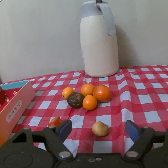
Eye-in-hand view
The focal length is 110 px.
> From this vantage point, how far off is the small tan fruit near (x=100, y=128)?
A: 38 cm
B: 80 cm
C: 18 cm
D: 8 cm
C
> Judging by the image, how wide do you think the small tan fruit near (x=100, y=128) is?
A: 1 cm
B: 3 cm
B
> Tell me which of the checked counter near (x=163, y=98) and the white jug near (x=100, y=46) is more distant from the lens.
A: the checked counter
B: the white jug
B
